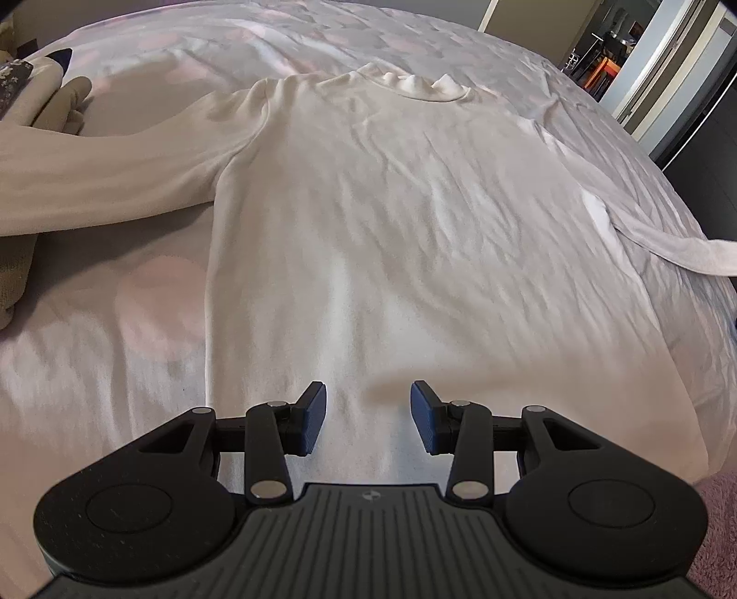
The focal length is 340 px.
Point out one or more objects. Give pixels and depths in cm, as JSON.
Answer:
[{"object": "shirt", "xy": [369, 221], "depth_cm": 25.0}, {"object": "bed", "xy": [115, 322], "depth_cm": 17.2}]

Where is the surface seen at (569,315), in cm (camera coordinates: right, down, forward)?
(17.1, 0.6, 26.1)

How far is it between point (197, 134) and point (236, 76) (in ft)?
0.45

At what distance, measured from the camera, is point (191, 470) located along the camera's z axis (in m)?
0.06

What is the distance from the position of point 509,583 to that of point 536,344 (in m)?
0.23

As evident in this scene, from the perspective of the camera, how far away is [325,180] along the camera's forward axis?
0.26 meters

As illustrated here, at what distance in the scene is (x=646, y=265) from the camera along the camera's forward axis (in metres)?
0.35

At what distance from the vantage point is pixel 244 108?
11.20 inches

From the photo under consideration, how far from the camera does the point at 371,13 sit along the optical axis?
62.2cm

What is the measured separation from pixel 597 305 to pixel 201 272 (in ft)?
1.10

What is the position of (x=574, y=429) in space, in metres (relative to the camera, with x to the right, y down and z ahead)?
(0.057, 0.034, 0.079)

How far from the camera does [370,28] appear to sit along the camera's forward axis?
0.54 meters

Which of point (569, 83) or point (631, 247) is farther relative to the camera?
point (569, 83)

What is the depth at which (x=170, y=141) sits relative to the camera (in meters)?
0.25

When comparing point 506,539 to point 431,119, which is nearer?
point 506,539

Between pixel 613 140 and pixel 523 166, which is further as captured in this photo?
pixel 613 140

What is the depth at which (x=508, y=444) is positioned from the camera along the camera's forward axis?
0.09m

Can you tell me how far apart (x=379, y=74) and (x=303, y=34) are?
214 millimetres
